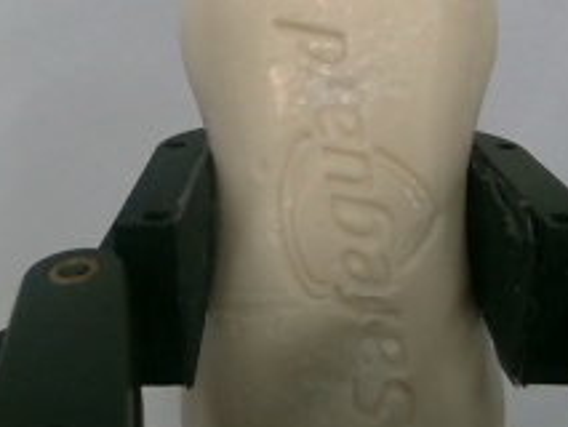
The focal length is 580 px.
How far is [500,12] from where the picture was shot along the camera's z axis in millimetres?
176

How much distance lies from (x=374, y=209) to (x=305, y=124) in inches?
0.63

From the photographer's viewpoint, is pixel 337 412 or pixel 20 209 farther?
pixel 20 209

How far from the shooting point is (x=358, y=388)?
0.083 meters

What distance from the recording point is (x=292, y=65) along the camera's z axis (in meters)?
0.083

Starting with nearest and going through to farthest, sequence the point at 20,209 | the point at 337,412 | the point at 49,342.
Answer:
the point at 49,342, the point at 337,412, the point at 20,209

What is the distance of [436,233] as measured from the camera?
8.6cm

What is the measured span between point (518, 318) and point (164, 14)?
14.2 cm

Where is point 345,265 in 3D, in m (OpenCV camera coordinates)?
(0.009, 0.007, 0.084)

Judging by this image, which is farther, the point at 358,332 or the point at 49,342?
the point at 358,332

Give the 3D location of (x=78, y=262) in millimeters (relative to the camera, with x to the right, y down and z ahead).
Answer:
(-27, 6, 77)

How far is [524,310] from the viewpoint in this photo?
0.078 m

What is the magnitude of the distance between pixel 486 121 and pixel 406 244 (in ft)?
0.339

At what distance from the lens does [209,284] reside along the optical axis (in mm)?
92

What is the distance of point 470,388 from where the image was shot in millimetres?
87

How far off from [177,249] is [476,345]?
4.9 centimetres

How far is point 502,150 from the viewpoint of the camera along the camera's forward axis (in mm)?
96

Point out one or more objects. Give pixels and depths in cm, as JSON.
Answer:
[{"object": "soap", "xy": [345, 217], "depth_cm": 8.4}]
